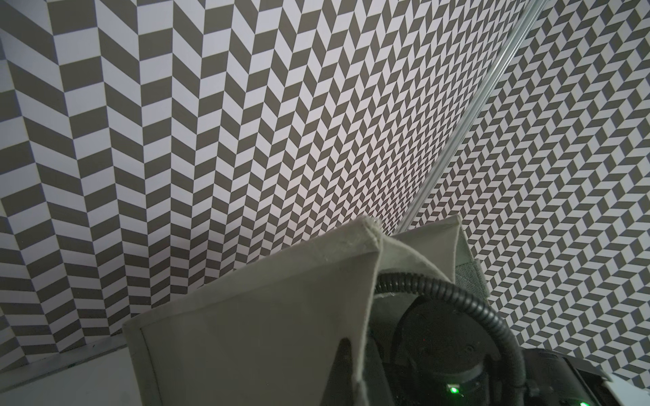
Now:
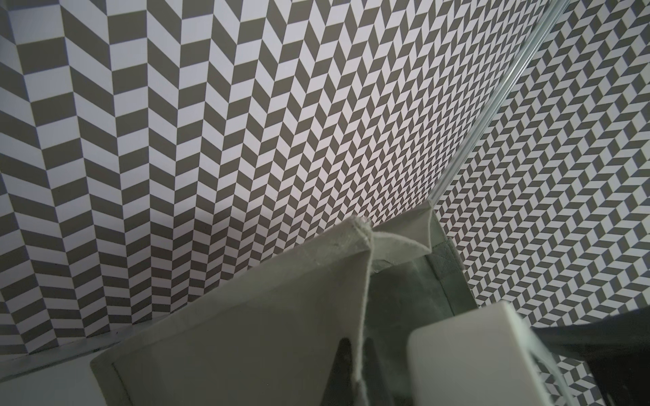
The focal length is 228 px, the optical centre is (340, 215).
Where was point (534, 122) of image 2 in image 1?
[522, 112]
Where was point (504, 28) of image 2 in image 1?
[488, 16]
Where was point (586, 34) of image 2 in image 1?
[573, 20]
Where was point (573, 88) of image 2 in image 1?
[559, 77]
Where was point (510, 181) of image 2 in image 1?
[497, 172]
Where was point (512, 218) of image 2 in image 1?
[500, 209]
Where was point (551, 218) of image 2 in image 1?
[539, 207]
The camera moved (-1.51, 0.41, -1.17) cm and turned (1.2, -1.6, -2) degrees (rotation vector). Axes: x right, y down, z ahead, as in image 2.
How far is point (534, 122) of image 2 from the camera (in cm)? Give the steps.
Match in image 1: (522, 112)
Lens distortion: small
Corrected for the turn = (522, 112) rotated by (-1.2, 1.6, 2) degrees = (534, 122)
Disparity in x = 534 - 534 = 0 px, too small to triangulate
Estimated depth ~ 61.3 cm
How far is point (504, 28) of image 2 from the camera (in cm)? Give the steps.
Match in image 1: (488, 16)
Lens distortion: small, but non-square pixels can throw off triangulation
Estimated depth ~ 51.1 cm
